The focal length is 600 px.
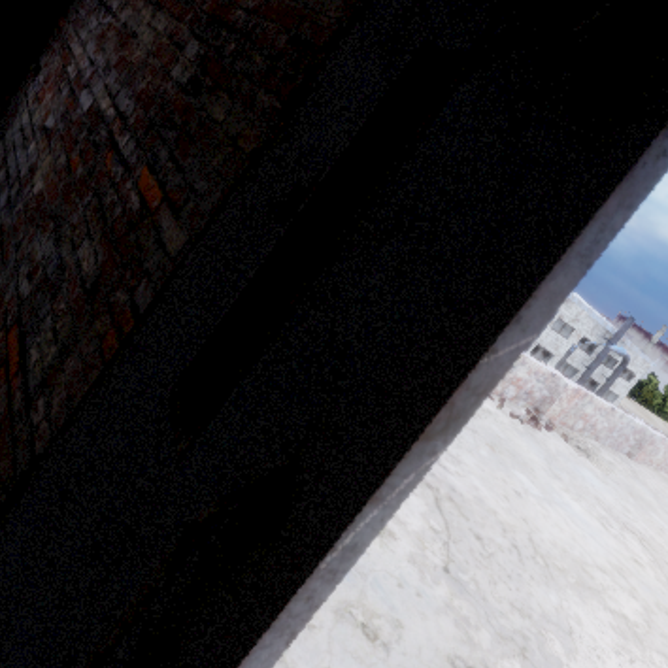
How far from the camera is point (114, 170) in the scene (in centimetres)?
249

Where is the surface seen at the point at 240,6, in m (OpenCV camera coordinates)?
(-0.34, -1.22, 2.19)

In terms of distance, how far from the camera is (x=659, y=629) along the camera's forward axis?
213 inches

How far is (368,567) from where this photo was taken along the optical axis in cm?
345

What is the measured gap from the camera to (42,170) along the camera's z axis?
3.24 metres

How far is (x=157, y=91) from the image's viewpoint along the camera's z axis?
248 cm

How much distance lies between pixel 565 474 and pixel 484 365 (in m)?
8.23

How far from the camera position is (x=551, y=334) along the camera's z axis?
44174mm

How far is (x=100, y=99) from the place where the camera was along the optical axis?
300 centimetres

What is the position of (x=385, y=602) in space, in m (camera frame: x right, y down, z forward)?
(0.30, 1.36, 3.27)

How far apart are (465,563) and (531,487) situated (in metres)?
2.76

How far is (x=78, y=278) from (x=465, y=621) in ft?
9.16

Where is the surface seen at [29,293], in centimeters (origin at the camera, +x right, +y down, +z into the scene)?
(-122, -19, 266)

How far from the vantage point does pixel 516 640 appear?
12.3ft

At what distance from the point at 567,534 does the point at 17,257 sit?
17.7 feet

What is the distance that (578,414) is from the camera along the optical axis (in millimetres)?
11443

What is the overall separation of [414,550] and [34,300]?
2.61 m
